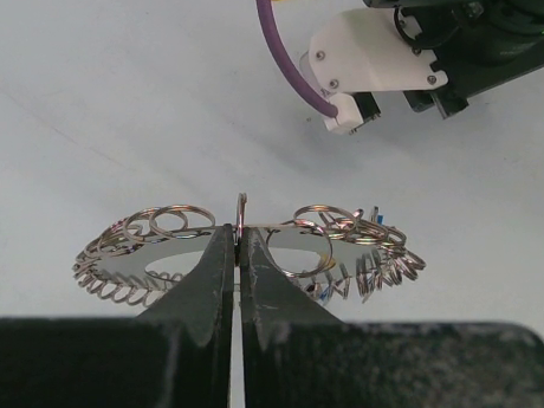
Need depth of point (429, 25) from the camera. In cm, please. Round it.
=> Roughly 27 cm from the viewpoint.
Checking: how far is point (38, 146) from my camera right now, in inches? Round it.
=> It's 17 in away.
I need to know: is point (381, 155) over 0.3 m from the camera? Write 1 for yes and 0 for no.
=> 1
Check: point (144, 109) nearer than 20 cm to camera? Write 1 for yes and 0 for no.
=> 0
